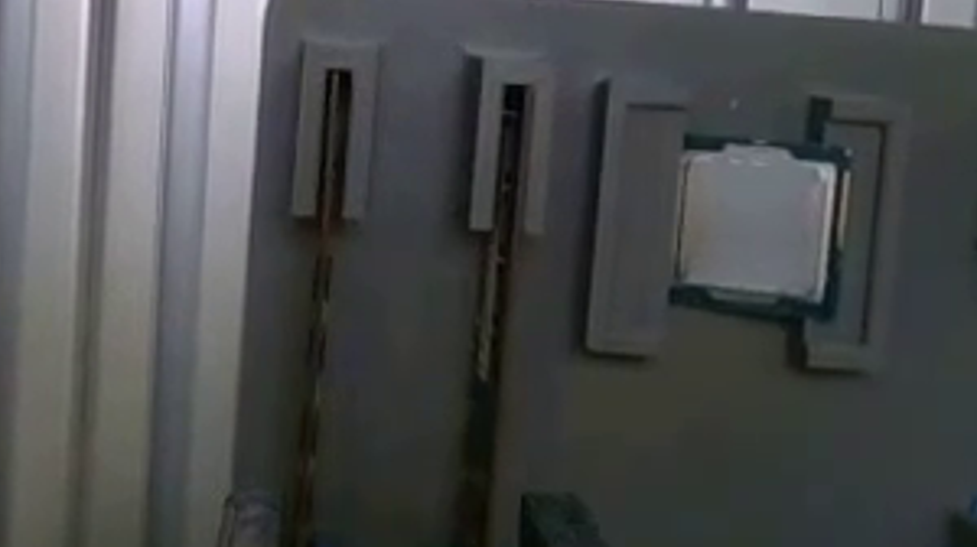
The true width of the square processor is 0.03 meters.
